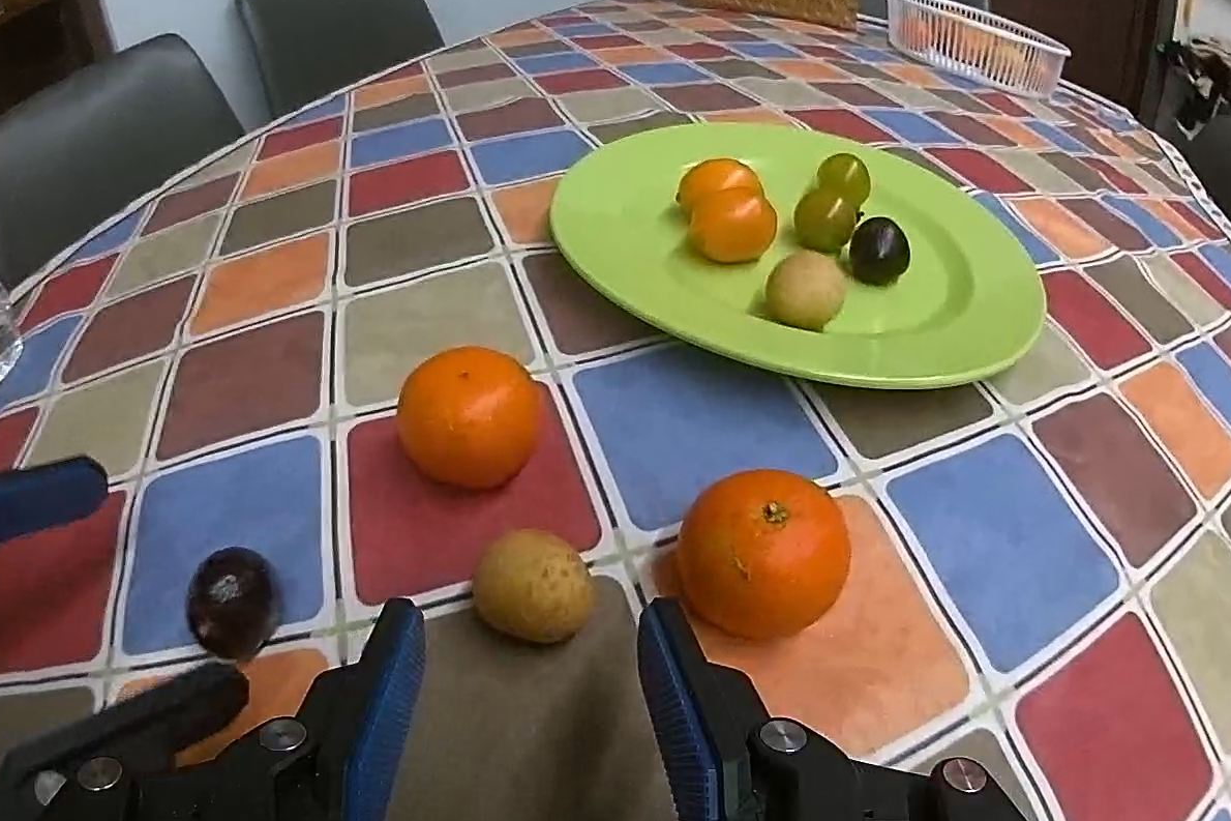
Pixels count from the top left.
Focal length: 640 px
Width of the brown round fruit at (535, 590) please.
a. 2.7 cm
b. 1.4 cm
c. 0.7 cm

a

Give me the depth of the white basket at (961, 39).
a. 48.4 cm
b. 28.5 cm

a

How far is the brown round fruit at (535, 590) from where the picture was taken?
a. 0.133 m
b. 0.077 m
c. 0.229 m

a

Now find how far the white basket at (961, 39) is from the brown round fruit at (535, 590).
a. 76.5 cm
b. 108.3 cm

a

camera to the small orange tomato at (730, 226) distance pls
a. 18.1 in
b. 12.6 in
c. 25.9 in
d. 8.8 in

d

